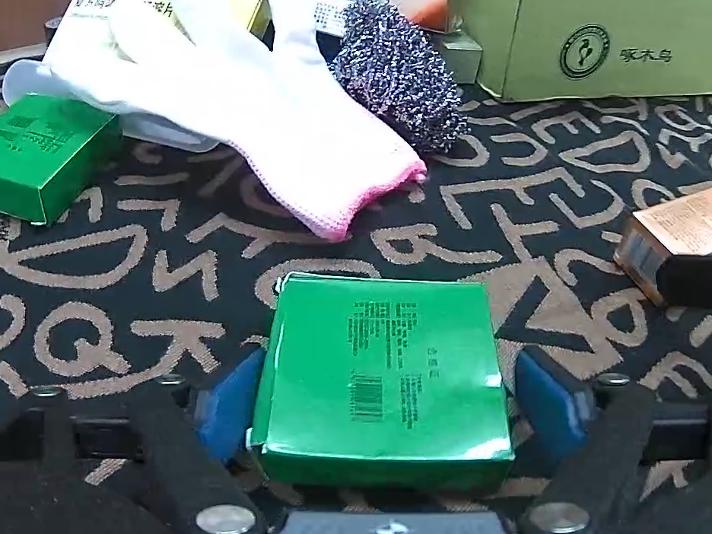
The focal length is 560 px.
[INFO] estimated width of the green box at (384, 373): 60 millimeters.
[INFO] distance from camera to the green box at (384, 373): 133 millimeters.
